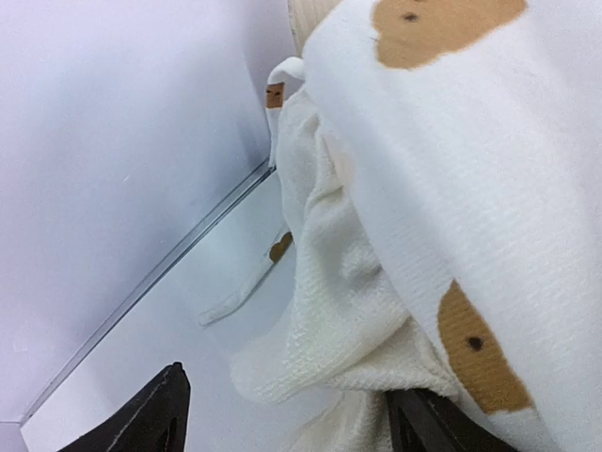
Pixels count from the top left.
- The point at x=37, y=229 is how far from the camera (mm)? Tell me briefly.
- Maybe 182 mm.
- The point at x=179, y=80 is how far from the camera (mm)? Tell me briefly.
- Maybe 202 mm.
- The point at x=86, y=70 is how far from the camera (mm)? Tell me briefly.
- Maybe 150 mm.
